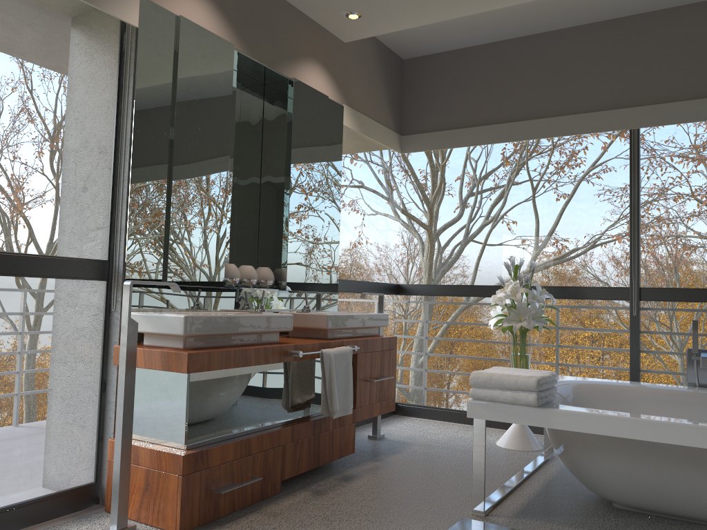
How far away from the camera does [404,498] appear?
9.57 feet

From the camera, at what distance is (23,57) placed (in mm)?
7087

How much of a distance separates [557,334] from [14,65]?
660cm

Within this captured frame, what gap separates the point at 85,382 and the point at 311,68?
13.1 feet

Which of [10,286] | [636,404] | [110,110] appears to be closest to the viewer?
[636,404]

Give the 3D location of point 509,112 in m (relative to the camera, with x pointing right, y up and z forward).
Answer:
(1.20, 1.13, 4.72)

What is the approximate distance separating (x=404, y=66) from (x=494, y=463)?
3292mm

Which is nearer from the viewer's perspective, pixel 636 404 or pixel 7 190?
pixel 636 404

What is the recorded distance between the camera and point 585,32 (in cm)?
447

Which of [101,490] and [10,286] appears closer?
[101,490]

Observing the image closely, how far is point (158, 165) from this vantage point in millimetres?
2908

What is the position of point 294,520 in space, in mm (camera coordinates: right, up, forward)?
(-249, -1106, 2584)

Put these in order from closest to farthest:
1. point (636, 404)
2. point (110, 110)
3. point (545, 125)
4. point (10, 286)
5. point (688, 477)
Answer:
1. point (688, 477)
2. point (636, 404)
3. point (10, 286)
4. point (545, 125)
5. point (110, 110)

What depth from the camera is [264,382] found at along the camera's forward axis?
292 cm

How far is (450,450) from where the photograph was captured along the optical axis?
12.8 ft

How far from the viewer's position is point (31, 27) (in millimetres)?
7149

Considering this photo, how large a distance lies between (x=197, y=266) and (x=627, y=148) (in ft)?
16.3

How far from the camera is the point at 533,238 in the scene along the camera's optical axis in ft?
21.7

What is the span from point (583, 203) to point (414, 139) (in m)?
2.28

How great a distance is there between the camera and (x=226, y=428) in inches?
106

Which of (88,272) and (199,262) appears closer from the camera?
(88,272)

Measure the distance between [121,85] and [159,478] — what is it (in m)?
1.75

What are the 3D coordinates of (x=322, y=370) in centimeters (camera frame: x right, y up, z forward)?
(-16, -57, 315)
